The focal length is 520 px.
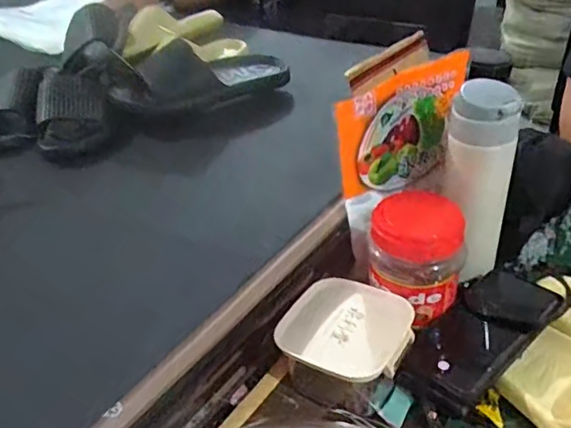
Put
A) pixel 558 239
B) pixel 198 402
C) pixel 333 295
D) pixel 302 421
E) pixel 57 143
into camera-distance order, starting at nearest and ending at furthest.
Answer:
pixel 198 402 < pixel 302 421 < pixel 333 295 < pixel 558 239 < pixel 57 143

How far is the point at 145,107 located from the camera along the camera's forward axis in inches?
29.79

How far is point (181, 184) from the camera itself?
0.784 m

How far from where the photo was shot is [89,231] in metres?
0.691

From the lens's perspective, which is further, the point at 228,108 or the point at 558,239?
the point at 228,108

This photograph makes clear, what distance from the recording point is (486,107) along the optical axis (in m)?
0.481

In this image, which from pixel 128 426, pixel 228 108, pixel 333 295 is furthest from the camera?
pixel 228 108

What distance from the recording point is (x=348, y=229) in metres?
0.568

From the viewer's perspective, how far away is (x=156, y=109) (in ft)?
2.499

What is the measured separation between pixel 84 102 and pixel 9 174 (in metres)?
0.162

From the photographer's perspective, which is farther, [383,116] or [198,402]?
[383,116]

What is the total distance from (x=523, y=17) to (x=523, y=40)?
9.2 cm

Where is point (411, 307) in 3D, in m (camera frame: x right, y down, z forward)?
(0.117, 0.088, 0.493)

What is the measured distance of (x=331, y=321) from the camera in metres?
0.491

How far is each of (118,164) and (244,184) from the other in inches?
7.49

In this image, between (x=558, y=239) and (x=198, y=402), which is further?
(x=558, y=239)

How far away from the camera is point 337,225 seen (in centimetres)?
56.0

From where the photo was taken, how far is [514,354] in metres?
0.471

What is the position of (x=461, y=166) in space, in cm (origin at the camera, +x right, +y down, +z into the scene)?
(16.9, -4.5, 51.0)

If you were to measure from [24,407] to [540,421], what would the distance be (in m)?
0.605

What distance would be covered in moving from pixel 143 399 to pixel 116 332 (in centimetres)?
39.4

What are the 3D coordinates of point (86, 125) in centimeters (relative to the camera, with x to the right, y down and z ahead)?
(-27.7, -12.3, 72.4)

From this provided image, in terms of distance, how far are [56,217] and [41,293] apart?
97mm
